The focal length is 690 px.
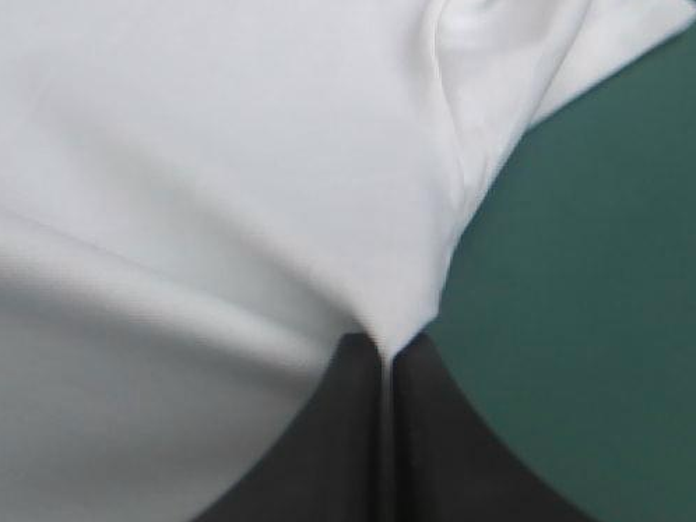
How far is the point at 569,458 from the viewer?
247 mm

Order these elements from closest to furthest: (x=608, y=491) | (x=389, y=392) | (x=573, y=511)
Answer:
(x=573, y=511)
(x=389, y=392)
(x=608, y=491)

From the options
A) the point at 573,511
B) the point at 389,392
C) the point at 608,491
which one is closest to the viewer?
the point at 573,511

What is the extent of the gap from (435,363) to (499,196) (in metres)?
0.174

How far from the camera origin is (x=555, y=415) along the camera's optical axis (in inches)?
9.84

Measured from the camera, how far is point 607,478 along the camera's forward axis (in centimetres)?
24.6

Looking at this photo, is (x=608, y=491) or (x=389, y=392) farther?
(x=608, y=491)

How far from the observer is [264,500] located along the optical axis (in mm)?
74

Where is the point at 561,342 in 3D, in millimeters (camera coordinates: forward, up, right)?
(256, -30, 78)

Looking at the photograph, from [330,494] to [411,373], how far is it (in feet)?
0.102

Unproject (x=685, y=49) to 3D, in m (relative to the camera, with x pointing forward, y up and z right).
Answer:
(0.282, 0.089, 0.142)

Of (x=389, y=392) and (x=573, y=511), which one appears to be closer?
(x=573, y=511)

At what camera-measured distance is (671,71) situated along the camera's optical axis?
27.9 centimetres

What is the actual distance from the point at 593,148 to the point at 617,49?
0.043 meters

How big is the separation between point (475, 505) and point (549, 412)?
7.50 inches

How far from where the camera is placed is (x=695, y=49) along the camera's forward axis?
282mm

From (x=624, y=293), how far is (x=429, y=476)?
20.5cm

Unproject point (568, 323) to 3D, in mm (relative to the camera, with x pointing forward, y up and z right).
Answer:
(257, -23, 82)

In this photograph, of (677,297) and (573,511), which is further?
(677,297)

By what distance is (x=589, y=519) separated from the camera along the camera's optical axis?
0.227ft

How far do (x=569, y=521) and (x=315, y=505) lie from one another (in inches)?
0.98

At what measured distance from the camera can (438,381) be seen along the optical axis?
3.97 inches

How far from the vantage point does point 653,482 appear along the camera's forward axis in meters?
0.245
